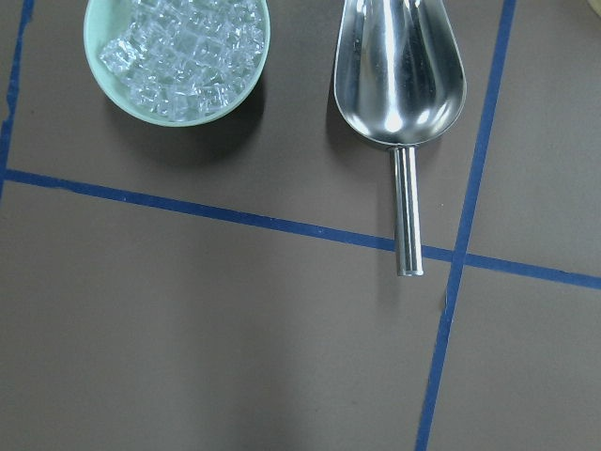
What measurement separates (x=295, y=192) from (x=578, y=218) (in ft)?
0.782

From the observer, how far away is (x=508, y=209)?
0.364 m

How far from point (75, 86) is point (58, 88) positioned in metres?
0.015

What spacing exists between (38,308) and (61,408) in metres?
0.090

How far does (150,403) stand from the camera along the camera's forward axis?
0.377 m

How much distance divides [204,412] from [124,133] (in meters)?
0.249

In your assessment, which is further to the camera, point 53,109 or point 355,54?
point 53,109

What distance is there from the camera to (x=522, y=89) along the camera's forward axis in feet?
1.185

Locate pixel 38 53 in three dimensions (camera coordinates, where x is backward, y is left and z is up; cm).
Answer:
(-37.2, 22.7, 14.7)

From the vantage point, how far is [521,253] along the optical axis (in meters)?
0.364

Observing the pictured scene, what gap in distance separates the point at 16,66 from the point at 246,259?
10.23 inches

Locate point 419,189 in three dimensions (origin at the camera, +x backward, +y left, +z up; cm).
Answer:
(-36.6, -9.9, 2.9)

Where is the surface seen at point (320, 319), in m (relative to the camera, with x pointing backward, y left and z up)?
(-0.371, -0.016, -0.082)

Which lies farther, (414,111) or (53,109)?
(53,109)

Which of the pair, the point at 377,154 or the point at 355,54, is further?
the point at 377,154

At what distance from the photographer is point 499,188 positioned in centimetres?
36.4

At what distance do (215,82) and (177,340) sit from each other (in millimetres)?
217

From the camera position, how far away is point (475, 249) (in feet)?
1.199

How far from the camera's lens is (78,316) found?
14.82 inches

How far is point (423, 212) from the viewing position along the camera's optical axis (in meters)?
0.366

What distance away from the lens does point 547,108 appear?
361mm
